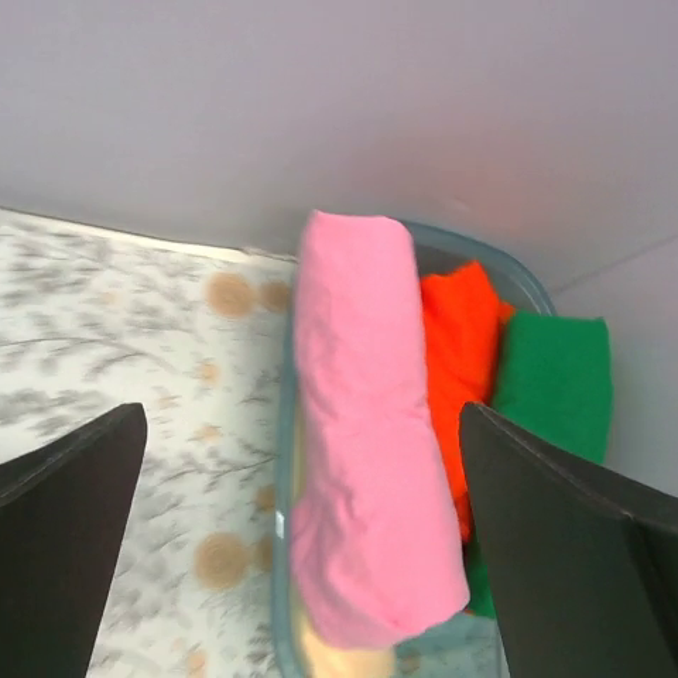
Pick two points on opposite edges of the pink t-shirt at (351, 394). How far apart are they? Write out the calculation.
True span ≈ 26.6 cm
Endpoints: (323, 214), (390, 645)
Apparent span = √((390 − 323)² + (645 − 214)²) = 436 px
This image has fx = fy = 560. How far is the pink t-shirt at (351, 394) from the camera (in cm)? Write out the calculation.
Depth = focal length × true span ÷ apparent span = 560 × 26.6 ÷ 436 = 34.2 cm
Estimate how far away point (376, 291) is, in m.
0.350
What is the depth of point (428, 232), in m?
0.432
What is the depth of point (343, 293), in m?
0.349
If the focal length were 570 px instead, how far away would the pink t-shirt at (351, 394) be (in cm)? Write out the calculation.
Depth = focal length × true span ÷ apparent span = 570 × 26.6 ÷ 436 = 34.8 cm
